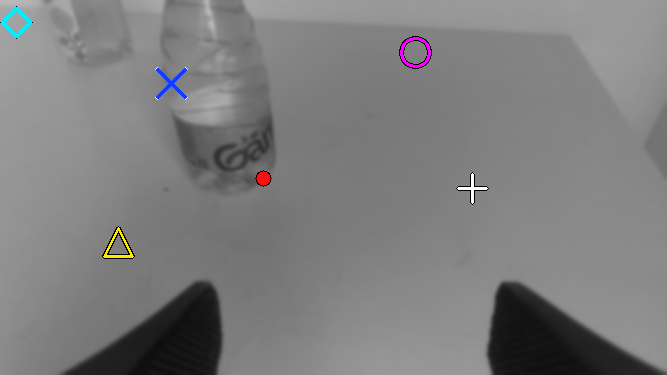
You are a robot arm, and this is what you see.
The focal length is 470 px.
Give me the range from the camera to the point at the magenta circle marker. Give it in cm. 54.3
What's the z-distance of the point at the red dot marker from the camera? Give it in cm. 34.8
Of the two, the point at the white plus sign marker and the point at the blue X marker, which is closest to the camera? point at the blue X marker
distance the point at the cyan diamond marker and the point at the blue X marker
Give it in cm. 46.0
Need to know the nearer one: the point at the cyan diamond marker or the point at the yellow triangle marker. point at the yellow triangle marker
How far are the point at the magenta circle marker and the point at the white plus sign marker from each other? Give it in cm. 24.3
